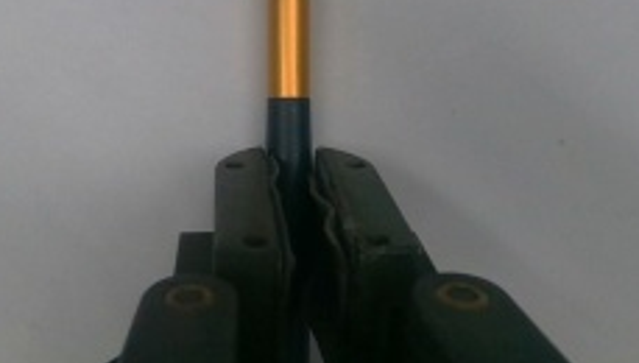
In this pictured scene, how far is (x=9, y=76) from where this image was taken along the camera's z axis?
10.4 centimetres

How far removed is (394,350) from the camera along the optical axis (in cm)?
7.4

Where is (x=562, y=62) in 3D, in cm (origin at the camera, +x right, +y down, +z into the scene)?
(4.3, -2.1, 11.5)

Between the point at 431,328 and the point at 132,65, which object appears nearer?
the point at 431,328

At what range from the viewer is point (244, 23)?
0.108m

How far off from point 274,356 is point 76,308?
0.054 m

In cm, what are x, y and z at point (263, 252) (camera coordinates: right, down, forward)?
(-0.6, 0.8, 6.8)

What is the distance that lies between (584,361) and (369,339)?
2.50 inches

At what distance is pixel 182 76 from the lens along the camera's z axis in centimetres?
10.7

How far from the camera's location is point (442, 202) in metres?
0.114

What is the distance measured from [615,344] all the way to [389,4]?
7.4 centimetres

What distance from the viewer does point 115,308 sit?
0.108 meters

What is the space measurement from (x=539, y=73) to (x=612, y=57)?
1.3cm

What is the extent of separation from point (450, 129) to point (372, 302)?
5.1 centimetres

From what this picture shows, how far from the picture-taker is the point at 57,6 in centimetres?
10.4

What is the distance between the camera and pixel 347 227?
2.93 inches

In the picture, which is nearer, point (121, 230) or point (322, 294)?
point (322, 294)

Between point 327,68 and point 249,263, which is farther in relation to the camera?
point 327,68

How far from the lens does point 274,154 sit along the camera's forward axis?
9.3cm

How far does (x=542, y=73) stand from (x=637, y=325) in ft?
0.160

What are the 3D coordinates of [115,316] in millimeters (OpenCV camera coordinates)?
(-37, 25, 108)
